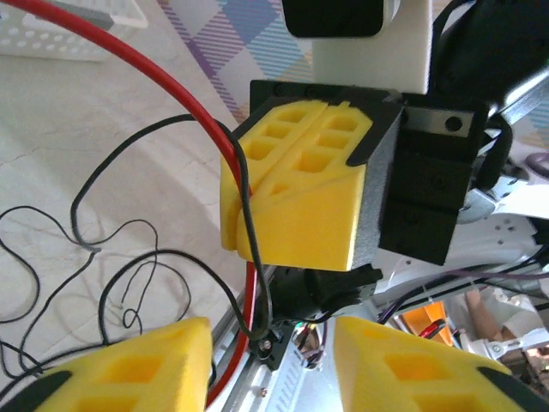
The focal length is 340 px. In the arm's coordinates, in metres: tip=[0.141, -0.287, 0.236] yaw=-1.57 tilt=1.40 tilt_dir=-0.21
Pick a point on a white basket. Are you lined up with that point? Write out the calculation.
White basket: pixel (29, 36)
Spot straight below the gripper: below the image
Offset right in the image ≈ -0.144 m
Offset up in the image ≈ 0.291 m
Image right, in the arm's axes = (cos(yaw), sin(yaw)) = (cos(-1.57), sin(-1.57)) = (0.001, -1.000)
Image up, in the arm's axes = (-sin(yaw), cos(yaw)) = (1.000, 0.001)
Move = offset right * image right + offset up * image up = -0.144 * (0.001, -1.000) + 0.291 * (1.000, 0.001) = (0.291, 0.144) m
New position = tip + move = (0.141, -0.287) + (0.291, 0.144) = (0.432, -0.143) m
Length of the move = sqrt(0.291^2 + 0.144^2) = 0.325 m
Lined up (within 0.02 m)? 0.325 >= 0.02, so no
